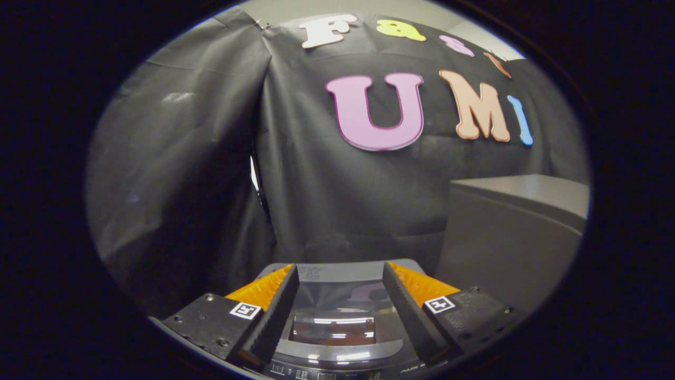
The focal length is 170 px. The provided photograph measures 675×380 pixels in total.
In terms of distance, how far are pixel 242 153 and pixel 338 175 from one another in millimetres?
252

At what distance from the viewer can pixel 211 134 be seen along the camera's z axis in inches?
10.02

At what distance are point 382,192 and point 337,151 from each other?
0.162 m

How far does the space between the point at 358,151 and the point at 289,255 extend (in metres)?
0.364

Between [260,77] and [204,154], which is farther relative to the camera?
[260,77]

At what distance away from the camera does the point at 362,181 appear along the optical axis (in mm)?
421

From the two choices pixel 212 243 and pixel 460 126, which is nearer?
pixel 212 243

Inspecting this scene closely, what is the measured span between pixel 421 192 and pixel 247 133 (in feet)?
1.566

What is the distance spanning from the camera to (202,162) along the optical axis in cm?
24.6

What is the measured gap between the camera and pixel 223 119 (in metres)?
0.278

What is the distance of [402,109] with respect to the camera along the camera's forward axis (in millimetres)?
377

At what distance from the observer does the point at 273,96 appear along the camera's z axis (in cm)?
37.6

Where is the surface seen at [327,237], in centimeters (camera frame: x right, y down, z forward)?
(-4.1, 12.2, 44.0)

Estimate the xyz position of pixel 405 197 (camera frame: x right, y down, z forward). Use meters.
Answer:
(0.158, 0.001, 0.418)

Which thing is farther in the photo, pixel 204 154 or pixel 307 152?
pixel 307 152

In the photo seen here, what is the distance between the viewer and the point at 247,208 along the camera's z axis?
15.51 inches

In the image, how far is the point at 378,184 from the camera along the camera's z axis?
41.9 centimetres
